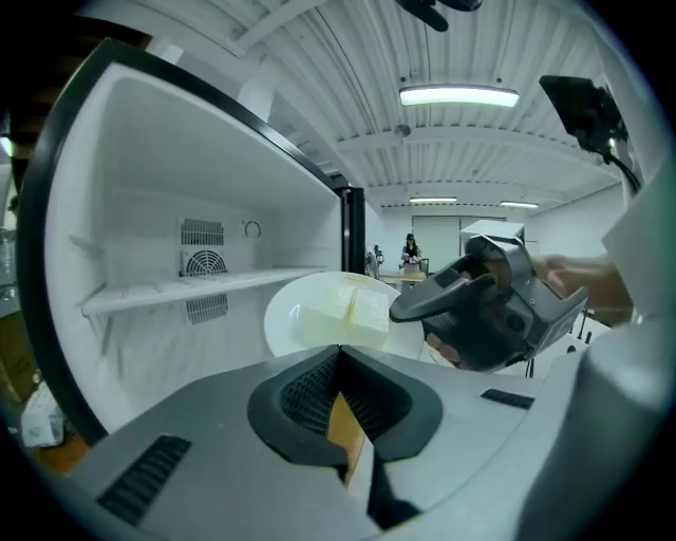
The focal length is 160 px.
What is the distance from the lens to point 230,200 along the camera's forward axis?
29.9cm

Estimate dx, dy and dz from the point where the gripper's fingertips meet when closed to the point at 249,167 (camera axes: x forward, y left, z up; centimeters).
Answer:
(9.6, 14.7, 21.2)

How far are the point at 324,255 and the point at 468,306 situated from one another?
1.026 ft

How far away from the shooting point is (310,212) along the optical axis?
15.17 inches

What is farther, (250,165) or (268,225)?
(268,225)

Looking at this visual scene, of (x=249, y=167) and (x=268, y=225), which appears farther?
(x=268, y=225)

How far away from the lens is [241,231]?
372mm

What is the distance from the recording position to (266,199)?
325mm

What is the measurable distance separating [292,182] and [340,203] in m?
0.136

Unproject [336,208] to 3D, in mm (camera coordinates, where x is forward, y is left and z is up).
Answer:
(367, 6, 144)

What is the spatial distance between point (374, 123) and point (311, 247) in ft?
10.112

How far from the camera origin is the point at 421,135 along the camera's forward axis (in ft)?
7.071

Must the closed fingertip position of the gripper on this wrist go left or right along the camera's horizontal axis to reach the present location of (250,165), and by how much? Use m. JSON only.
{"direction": "left", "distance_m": 0.143}

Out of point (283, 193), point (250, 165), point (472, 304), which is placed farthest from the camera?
point (283, 193)

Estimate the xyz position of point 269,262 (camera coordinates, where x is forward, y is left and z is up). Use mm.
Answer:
(450, 204, 18)

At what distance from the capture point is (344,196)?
1.223 ft

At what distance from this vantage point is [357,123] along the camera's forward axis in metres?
2.175

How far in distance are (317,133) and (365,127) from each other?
0.907 meters

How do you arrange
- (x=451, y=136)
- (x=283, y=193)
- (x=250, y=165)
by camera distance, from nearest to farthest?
(x=250, y=165)
(x=283, y=193)
(x=451, y=136)

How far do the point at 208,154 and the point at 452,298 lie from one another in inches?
13.68

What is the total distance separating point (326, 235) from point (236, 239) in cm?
23.4

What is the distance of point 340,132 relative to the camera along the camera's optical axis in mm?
2430

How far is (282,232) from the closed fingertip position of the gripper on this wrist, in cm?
38.5

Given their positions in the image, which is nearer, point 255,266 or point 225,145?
point 225,145

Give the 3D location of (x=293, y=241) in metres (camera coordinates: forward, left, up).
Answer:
(0.414, 0.122, 0.073)

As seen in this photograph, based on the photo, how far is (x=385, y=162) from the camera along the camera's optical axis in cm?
338.6
